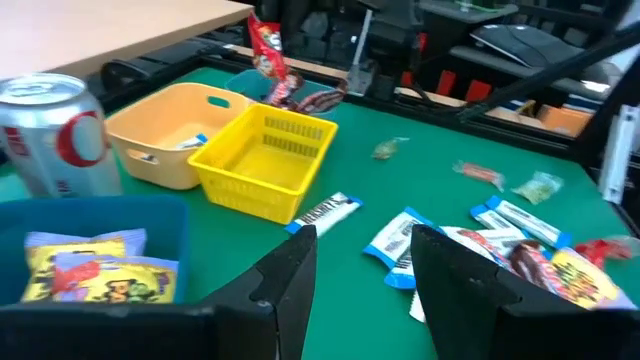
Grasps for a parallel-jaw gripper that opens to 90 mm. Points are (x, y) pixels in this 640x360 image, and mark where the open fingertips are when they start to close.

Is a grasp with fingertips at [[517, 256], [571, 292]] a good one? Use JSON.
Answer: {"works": false, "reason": "slips"}

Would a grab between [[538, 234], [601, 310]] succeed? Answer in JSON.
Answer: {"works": false, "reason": "misses"}

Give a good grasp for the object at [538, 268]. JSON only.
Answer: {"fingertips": [[512, 234], [565, 302]]}

